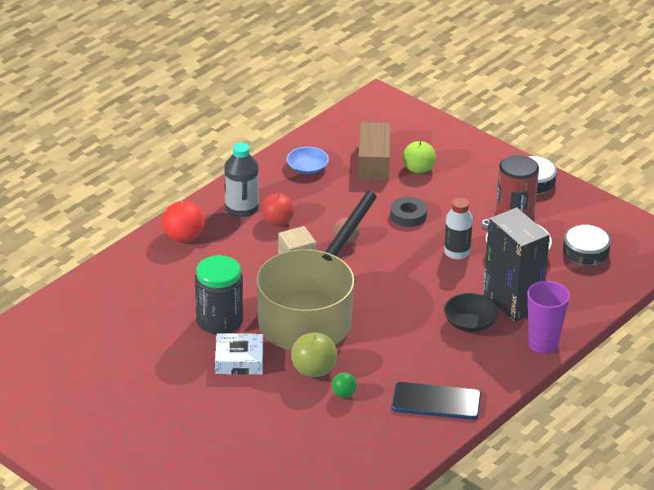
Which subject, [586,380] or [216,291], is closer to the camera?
[216,291]

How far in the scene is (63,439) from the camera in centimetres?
346.0

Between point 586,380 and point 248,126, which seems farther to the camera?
point 248,126

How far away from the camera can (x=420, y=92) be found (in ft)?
17.647

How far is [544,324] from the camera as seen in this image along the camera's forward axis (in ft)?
11.808

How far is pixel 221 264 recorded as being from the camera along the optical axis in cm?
363.9

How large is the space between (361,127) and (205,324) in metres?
0.624

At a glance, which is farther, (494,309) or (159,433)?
(494,309)

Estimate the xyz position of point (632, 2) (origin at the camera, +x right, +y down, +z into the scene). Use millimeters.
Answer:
(835, -665, 5744)

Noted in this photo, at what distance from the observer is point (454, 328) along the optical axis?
3698 millimetres

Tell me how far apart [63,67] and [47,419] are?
82.65 inches

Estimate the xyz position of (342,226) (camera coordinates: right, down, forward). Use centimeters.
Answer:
(2.8, -3.4, 385.3)

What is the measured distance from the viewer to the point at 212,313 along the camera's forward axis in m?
3.640

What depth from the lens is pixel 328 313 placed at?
11.810 feet

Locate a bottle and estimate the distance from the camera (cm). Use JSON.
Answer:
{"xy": [459, 229], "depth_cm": 381.2}

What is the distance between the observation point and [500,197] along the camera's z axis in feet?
12.872

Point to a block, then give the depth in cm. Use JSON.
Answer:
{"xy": [374, 151], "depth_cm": 402.1}

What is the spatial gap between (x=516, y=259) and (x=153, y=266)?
0.670m

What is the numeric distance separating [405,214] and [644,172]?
135.1cm
